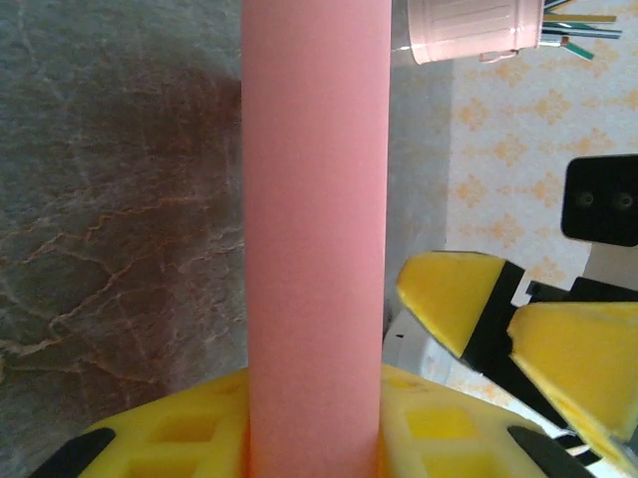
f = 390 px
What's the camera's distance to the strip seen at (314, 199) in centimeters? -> 6.1cm.
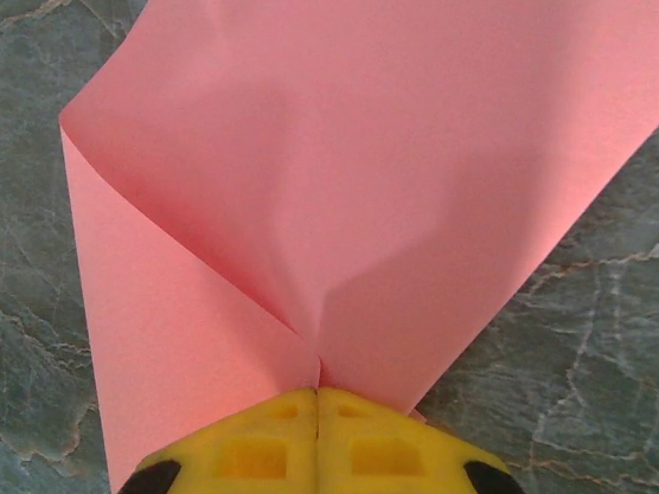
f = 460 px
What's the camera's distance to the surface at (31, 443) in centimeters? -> 12.8cm.
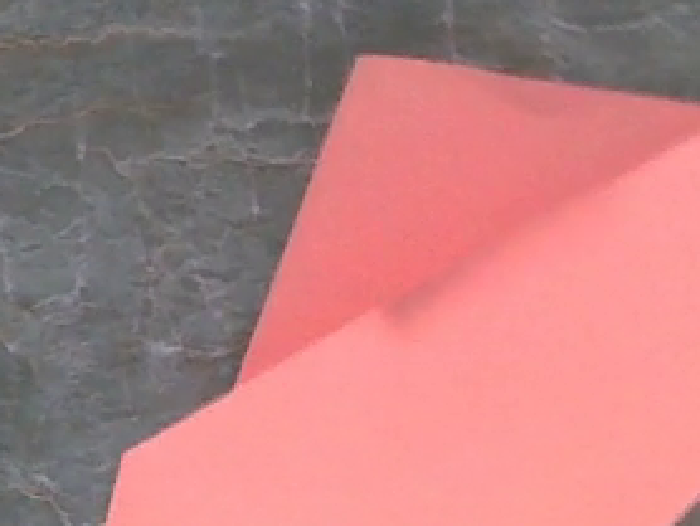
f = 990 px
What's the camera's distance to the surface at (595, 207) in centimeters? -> 13.5cm.
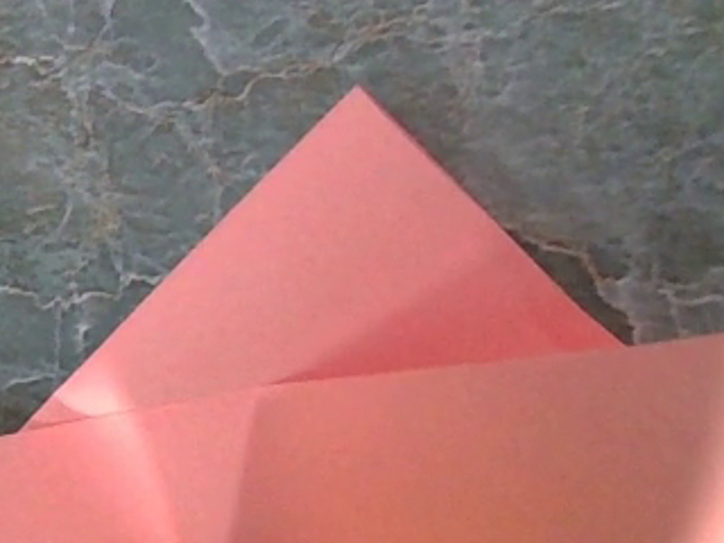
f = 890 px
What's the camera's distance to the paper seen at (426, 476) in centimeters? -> 7.8cm.
